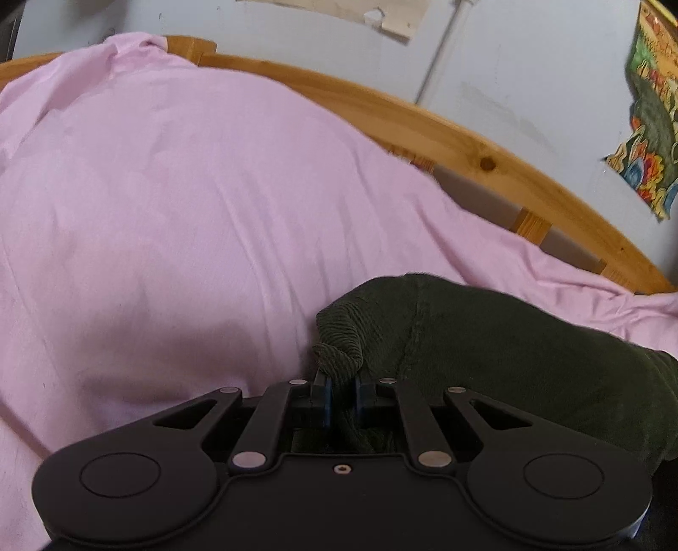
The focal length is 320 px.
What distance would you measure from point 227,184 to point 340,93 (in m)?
0.224

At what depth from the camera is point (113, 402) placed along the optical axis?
3.85 inches

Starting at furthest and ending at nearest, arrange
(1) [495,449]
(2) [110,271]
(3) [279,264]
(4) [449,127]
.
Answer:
(4) [449,127]
(3) [279,264]
(2) [110,271]
(1) [495,449]

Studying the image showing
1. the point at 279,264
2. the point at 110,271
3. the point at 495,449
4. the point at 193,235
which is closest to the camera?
the point at 495,449

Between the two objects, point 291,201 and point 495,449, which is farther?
point 291,201

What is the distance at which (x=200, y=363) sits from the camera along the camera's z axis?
132mm

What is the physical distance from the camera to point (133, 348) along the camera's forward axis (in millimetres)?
111

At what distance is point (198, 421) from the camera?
0.079m

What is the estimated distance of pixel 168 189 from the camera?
14.7 cm

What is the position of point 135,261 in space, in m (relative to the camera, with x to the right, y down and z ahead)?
(-0.094, -0.013, 0.122)

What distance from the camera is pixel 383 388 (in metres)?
0.105

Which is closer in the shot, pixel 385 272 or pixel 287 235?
pixel 287 235

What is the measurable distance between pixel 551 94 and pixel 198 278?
19.68 inches

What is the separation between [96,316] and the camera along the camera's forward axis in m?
0.102

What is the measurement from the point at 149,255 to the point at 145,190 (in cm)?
4.0

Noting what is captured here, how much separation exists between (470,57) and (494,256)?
27.6cm

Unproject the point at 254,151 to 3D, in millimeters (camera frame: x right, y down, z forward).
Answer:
(-61, -98, 201)

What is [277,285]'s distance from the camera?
0.585 feet

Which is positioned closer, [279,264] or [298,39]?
[279,264]

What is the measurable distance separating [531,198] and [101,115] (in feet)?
1.513

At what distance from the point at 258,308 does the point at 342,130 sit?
199mm

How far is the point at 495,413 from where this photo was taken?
7.9 centimetres

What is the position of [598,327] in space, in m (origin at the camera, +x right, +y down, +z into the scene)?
(0.367, 0.052, 0.343)
